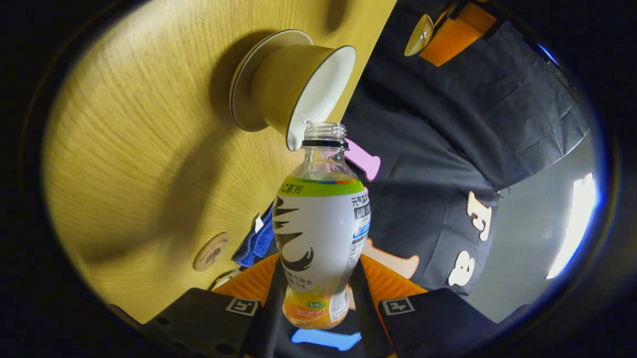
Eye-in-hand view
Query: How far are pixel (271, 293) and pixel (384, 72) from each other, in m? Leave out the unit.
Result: 0.998
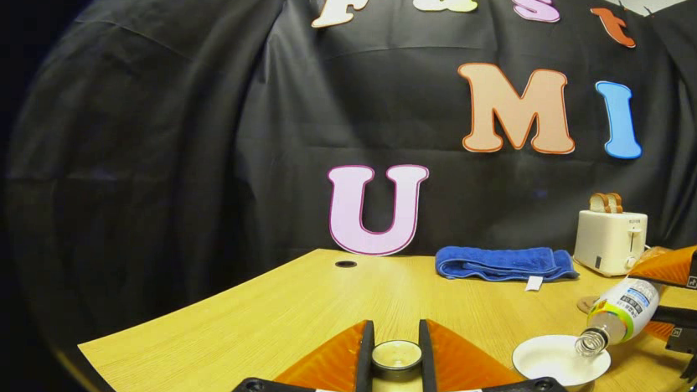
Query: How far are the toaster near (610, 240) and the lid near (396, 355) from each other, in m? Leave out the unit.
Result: 0.541
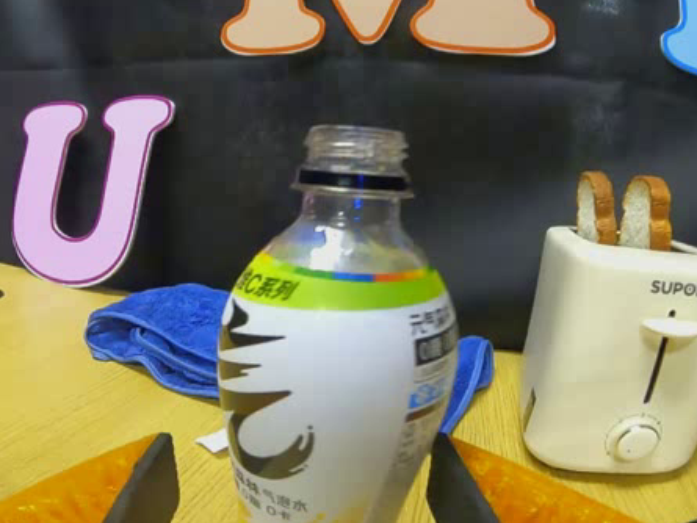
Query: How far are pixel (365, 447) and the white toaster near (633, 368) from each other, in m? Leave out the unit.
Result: 0.197
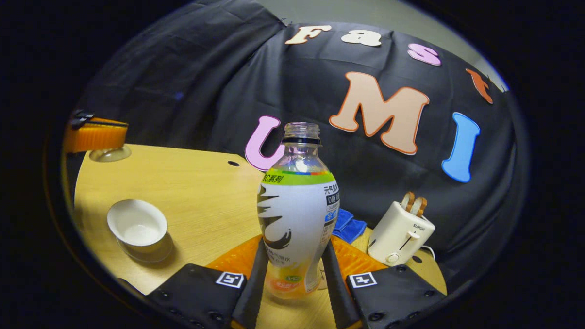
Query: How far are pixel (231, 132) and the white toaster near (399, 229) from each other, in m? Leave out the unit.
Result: 0.879
